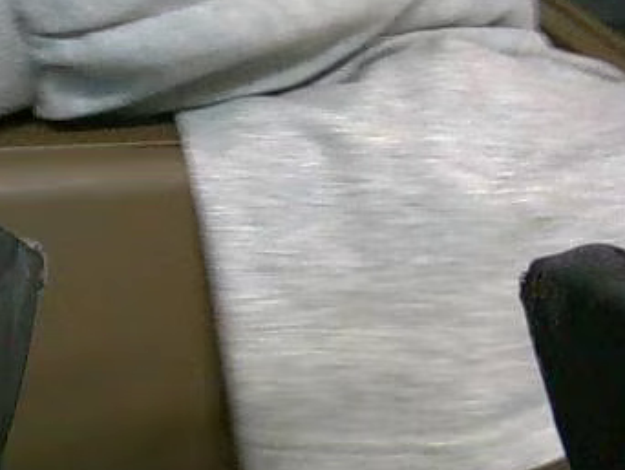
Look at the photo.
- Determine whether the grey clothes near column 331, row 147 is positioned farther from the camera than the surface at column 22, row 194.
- yep
